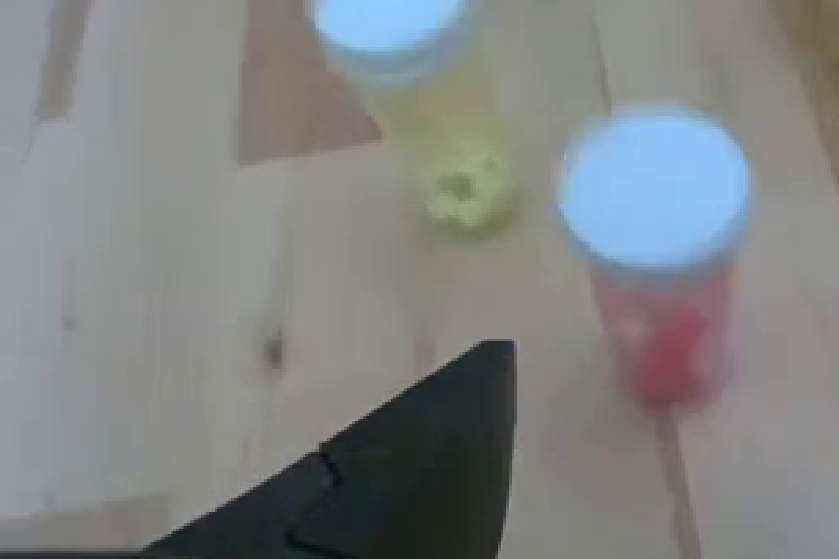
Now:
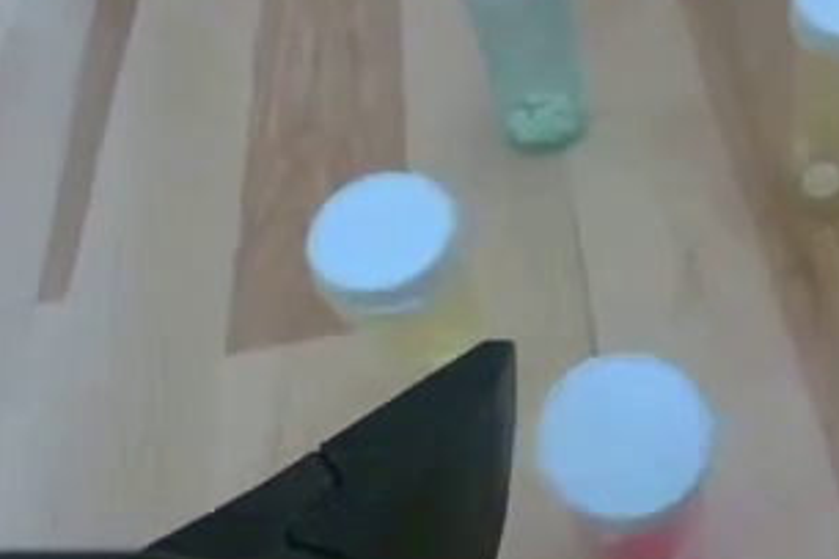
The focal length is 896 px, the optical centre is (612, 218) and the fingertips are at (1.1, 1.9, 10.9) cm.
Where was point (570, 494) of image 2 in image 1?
[591, 245]
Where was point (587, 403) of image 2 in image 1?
[616, 157]
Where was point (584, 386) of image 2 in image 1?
[613, 143]
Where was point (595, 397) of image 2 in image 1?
[626, 152]
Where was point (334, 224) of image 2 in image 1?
out of view
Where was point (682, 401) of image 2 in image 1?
[722, 158]
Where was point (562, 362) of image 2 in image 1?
[586, 128]
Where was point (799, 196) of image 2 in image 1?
[834, 8]
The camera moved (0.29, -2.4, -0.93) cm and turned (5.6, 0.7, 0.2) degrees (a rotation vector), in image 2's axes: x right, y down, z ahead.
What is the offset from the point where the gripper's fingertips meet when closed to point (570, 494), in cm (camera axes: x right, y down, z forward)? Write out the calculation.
Same point in image 1: (591, 245)
Lens distortion: small
With the camera's turn undone = (591, 245) rotated by (-5.6, -0.7, -0.2) degrees = (580, 333)
Disparity in y = 333 - 494 = -161 px
Pixels from centre = 333 - 218 = 115 px
Depth = (focal length × move down - pixels from centre × move ahead) / disparity = (896 × (-2.4) - 115 × (-0.93)) / (-161) = (-2150.4 - (-106.95)) / (-161) = -2043.45 / (-161) = 12.7 cm
Right of the camera = (x - centre x) × depth / focal length = (570 - 612) × 12.7 / 896 = -0.6 cm
Down from the camera = (y - centre y) × depth / focal length = (494 - 218) × 12.7 / 896 = 3.9 cm
From the fingertips = (right, down, depth) - fingertips = (-0.6, 3.9, 12.7) - (1.1, 1.9, 10.9) = (-1.7, 2.0, 1.8) cm
Between the fingers? no
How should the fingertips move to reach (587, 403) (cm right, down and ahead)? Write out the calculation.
Same point in image 1: (616, 157)
Lens distortion: small
With the camera's turn undone = (616, 157) rotated by (-5.6, -0.7, -0.2) degrees = (605, 245)
Disparity in y = 245 - 403 = -158 px
Pixels from centre = 245 - 218 = 27 px
Depth = (focal length × move down - pixels from centre × move ahead) / disparity = (896 × (-2.4) - 27 × (-0.93)) / (-158) = (-2150.4 - (-25.11)) / (-158) = -2125.29 / (-158) = 13.5 cm
Right of the camera = (x - centre x) × depth / focal length = (587 - 612) × 13.5 / 896 = -0.4 cm
Down from the camera = (y - centre y) × depth / focal length = (403 - 218) × 13.5 / 896 = 2.8 cm
From the fingertips = (right, down, depth) - fingertips = (-0.4, 2.8, 13.5) - (1.1, 1.9, 10.9) = (-1.5, 0.9, 2.6) cm
Between the fingers? no
